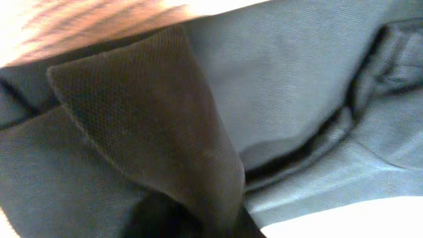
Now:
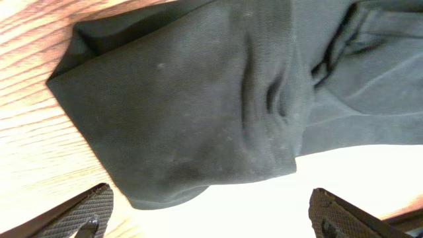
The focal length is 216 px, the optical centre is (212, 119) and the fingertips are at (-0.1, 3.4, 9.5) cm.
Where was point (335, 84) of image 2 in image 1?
[368, 136]
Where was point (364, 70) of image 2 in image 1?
[409, 117]
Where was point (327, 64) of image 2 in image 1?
[351, 109]
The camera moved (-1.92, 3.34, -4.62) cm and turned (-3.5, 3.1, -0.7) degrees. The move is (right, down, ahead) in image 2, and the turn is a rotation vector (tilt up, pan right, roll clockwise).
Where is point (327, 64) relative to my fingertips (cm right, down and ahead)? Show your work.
Same point in image 1: (351, 109)
Lens distortion: small
Corrected for the turn = (351, 109) rotated by (3.5, -3.1, 0.7) degrees = (336, 98)
Disparity in y = 98 − 64 = 34 px
Pixels from centre = 98 − 119 = -21 px
Depth = (focal length × move down − pixels from centre × move ahead) ÷ disparity = (216 × 3.34 − (-21) × (-4.62)) ÷ 34 = (721.44 − 97.02) ÷ 34 = 624.42 ÷ 34 = 18.4 cm
Right of the camera ≈ 9.9 cm
Down from the camera ≈ -4.8 cm
Offset = (right, down, depth) − fingertips = (9.9, -4.8, 18.4) − (-0.1, 3.4, 9.5) = (10.0, -8.2, 8.9) cm
Between the fingers? no
